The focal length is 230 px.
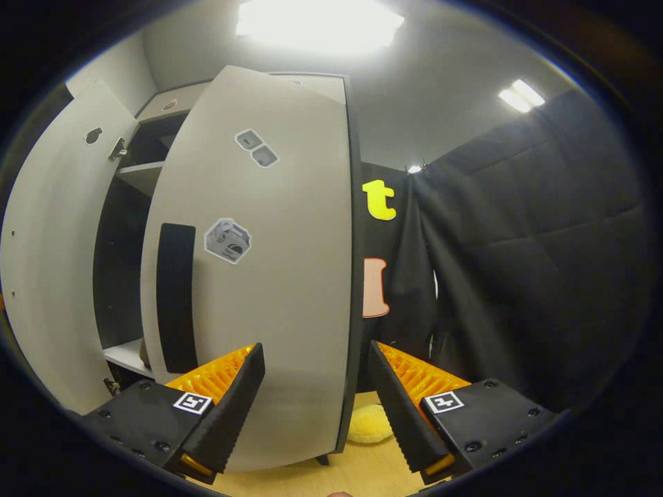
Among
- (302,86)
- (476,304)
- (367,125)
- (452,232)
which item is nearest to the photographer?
(302,86)

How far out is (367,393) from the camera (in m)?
0.828

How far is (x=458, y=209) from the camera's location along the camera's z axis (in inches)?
34.64

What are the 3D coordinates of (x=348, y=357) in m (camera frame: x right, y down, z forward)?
(0.027, 0.176, 0.280)

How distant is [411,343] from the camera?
3.095 feet

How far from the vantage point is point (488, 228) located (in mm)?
723

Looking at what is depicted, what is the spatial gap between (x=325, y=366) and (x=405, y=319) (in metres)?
0.819

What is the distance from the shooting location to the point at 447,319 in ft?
2.918

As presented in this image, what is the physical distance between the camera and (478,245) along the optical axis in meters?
0.768

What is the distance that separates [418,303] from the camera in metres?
0.998

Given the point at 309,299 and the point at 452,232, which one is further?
the point at 452,232

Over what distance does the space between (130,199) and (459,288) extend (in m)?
1.199

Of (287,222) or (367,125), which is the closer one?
(287,222)

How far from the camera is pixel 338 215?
1.015 feet

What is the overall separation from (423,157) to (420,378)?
1459mm

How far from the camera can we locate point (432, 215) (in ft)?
3.455

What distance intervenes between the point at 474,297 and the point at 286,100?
97.3 centimetres

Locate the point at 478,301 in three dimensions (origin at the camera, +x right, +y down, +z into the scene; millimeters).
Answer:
(609, 239, 739)

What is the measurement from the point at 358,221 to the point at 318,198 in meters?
0.068

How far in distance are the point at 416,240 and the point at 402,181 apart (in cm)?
43.6

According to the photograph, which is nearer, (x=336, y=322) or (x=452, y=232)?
(x=336, y=322)

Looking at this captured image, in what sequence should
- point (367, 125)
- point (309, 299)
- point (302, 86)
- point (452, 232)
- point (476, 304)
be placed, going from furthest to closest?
1. point (367, 125)
2. point (452, 232)
3. point (476, 304)
4. point (302, 86)
5. point (309, 299)

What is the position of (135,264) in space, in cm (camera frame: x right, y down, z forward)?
(-48.3, 4.3, 38.6)
